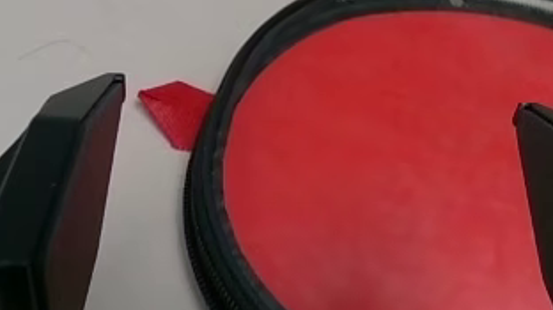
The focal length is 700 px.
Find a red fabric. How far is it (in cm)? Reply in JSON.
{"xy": [178, 105], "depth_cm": 25.8}
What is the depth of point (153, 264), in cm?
22.5
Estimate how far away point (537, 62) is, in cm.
26.8
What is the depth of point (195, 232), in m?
0.218
